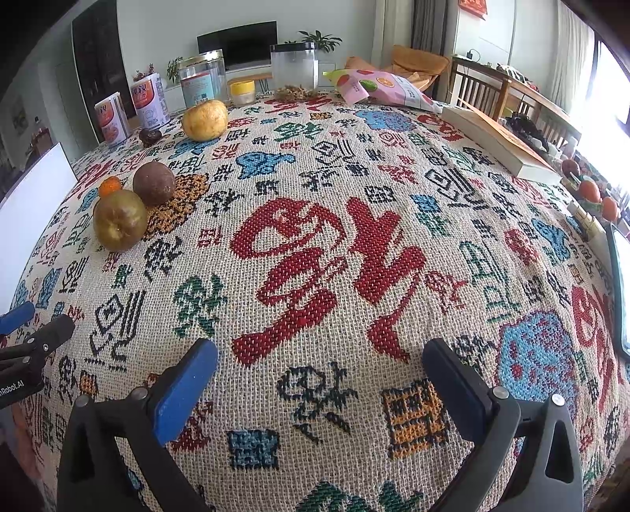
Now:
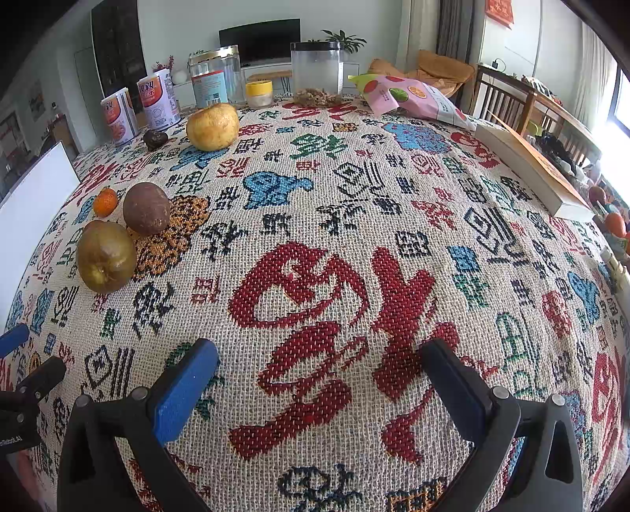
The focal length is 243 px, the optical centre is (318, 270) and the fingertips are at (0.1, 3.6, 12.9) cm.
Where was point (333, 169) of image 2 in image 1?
[311, 146]
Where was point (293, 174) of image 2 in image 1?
[277, 152]
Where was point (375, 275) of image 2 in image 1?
[349, 215]
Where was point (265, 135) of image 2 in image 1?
[251, 126]
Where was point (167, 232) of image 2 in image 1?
[173, 202]
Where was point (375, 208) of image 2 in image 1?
[346, 172]
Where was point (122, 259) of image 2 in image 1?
[137, 217]
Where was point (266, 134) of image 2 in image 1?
[252, 125]
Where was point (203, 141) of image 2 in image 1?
[198, 132]
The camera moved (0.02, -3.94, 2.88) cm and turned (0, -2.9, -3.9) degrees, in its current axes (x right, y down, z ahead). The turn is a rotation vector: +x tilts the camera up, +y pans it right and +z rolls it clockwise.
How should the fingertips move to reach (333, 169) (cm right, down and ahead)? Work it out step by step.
Match in image 1: (311, 146)
Lens distortion: too large to triangulate
Estimated depth ≈ 20.0 cm
Right of the camera ≈ 1.3 cm
Down from the camera ≈ -8.9 cm
From the fingertips = (right, down, depth) − fingertips = (1.3, -8.9, 20.0) − (0.1, 3.6, 12.9) = (1.2, -12.5, 7.1) cm
If I closed now, would that point be between the fingertips? no
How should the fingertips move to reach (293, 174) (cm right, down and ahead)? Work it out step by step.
Match in image 1: (277, 152)
Lens distortion: too large to triangulate
Estimated depth ≈ 19.6 cm
Right of the camera ≈ -2.2 cm
Down from the camera ≈ -8.2 cm
From the fingertips = (right, down, depth) − fingertips = (-2.2, -8.2, 19.6) − (0.1, 3.6, 12.9) = (-2.3, -11.8, 6.7) cm
If I closed now, would that point be between the fingertips? no
